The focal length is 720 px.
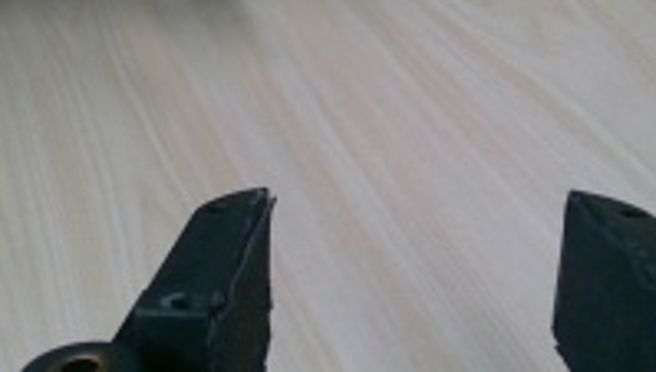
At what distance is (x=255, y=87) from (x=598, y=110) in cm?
14.2

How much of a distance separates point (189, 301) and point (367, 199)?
0.190 metres

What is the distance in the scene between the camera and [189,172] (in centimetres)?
29.0

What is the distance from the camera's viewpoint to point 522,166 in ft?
0.828

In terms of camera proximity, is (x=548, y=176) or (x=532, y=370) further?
(x=548, y=176)

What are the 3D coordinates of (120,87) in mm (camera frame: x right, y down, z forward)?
(-96, -46, 336)

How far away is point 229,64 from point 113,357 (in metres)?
0.270

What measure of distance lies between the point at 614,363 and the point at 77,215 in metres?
0.247

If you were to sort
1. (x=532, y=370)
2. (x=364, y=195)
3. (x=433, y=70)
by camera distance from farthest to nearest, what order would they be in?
(x=433, y=70) > (x=364, y=195) > (x=532, y=370)

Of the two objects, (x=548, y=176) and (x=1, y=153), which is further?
(x=1, y=153)

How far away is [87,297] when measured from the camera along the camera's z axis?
0.262 m

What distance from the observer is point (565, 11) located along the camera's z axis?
0.972ft

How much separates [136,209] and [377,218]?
0.320 ft

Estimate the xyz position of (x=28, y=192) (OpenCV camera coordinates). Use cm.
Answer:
(-12.6, 0.3, 30.5)

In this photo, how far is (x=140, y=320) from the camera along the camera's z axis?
2.80 inches

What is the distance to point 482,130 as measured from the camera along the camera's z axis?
268 mm

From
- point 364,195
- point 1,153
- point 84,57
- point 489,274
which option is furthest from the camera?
point 84,57

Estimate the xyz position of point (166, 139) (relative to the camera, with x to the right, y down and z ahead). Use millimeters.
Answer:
(-68, -20, 306)

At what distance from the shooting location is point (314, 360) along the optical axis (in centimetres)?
22.6

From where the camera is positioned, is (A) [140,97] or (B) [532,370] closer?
(B) [532,370]

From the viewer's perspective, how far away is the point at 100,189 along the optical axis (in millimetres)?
296

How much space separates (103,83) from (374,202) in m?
0.156

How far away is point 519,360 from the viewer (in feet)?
0.687
